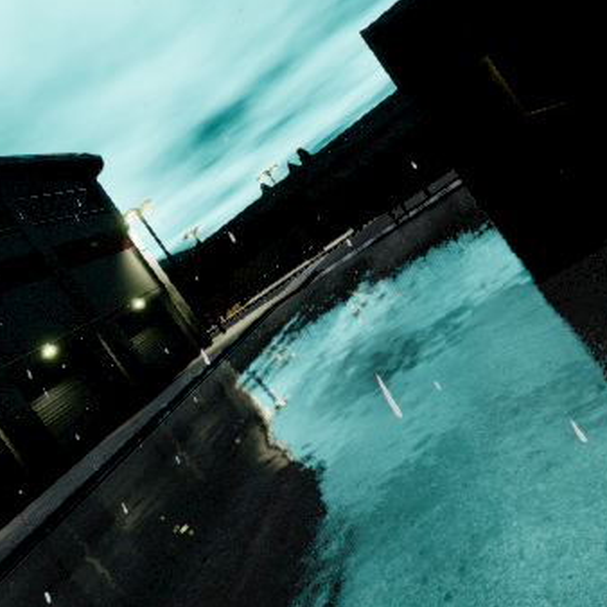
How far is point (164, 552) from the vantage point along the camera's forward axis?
7.49 m

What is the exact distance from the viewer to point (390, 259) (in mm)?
20136

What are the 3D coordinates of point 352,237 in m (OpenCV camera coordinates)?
(4.03, -5.65, 50.19)

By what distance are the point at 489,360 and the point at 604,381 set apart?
73.5 inches

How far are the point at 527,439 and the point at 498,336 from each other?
2.54m

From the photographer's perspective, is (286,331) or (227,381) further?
(286,331)

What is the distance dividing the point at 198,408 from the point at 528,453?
1378 centimetres

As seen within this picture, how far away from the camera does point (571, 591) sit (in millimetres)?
3094

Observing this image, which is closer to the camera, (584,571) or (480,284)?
(584,571)

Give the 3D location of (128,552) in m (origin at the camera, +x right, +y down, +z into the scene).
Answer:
(-2.66, 3.74, 8.47)

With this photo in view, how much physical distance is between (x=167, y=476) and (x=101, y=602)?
418cm

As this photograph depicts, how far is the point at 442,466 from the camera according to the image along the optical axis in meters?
5.07

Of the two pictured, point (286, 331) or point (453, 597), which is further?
point (286, 331)

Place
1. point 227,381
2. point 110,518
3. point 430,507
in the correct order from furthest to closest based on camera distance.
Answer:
point 227,381
point 110,518
point 430,507

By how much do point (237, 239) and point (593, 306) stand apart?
72430 mm

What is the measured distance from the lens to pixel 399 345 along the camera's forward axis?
9407mm

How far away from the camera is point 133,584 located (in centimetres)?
710

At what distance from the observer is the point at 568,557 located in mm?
3315

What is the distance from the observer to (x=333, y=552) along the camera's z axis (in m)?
4.88

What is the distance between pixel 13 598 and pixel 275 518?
7.23 meters

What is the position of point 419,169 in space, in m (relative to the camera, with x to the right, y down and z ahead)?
(5.40, -6.39, 27.98)

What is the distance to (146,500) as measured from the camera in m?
10.8

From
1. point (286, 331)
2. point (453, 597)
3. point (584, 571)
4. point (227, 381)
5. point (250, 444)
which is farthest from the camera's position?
point (286, 331)
